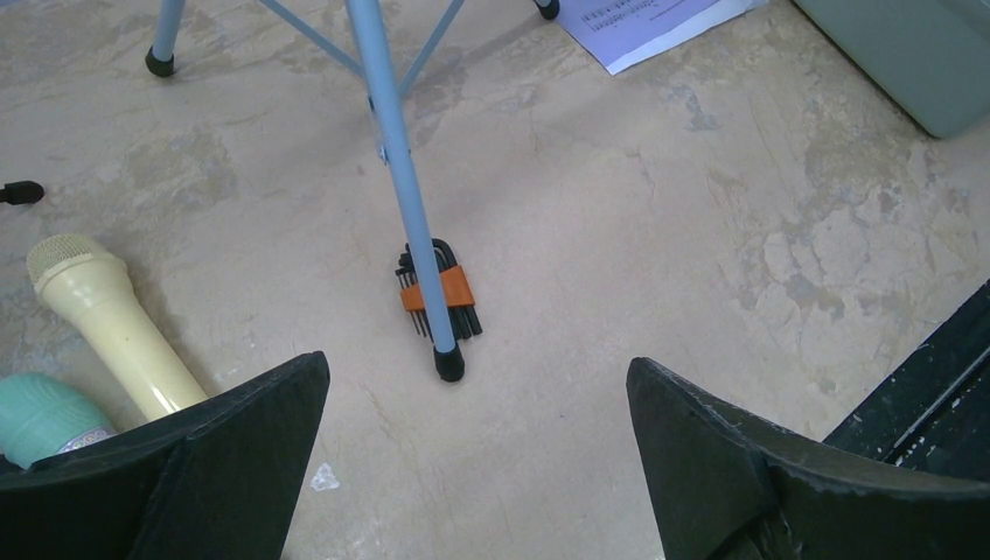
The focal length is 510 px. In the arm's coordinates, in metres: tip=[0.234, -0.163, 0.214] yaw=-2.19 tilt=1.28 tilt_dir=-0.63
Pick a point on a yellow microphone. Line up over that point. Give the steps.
Yellow microphone: pixel (81, 280)
Where the gripper would land: (477, 449)
Offset right in the image ≈ -0.254 m
Offset up in the image ≈ 0.093 m
Image right, in the arm's axes = (cos(yaw), sin(yaw)) = (cos(-2.19), sin(-2.19)) = (-0.580, -0.814)
Image up, in the arm's axes = (-sin(yaw), cos(yaw)) = (0.814, -0.580)
Move = offset right × image right + offset up × image up = -0.254 × (-0.580, -0.814) + 0.093 × (0.814, -0.580) = (0.223, 0.153) m
Goal = tip + move = (0.234, -0.163) + (0.223, 0.153) = (0.457, -0.010) m
Distance to move = √(0.223² + 0.153²) = 0.270 m
Lined up before moving (within 0.02 m)? 0.270 ≥ 0.02, so no
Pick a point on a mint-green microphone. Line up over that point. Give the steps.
Mint-green microphone: pixel (53, 422)
Where the gripper would land: (477, 449)
Offset right in the image ≈ -0.244 m
Offset up in the image ≈ 0.006 m
Image right, in the arm's axes = (cos(yaw), sin(yaw)) = (cos(-2.19), sin(-2.19)) = (-0.580, -0.814)
Image up, in the arm's axes = (-sin(yaw), cos(yaw)) = (0.814, -0.580)
Move = offset right × image right + offset up × image up = -0.244 × (-0.580, -0.814) + 0.006 × (0.814, -0.580) = (0.146, 0.195) m
Goal = tip + move = (0.234, -0.163) + (0.146, 0.195) = (0.380, 0.032) m
Distance to move = √(0.146² + 0.195²) = 0.244 m
Lined up before moving (within 0.02 m)? 0.244 ≥ 0.02, so no
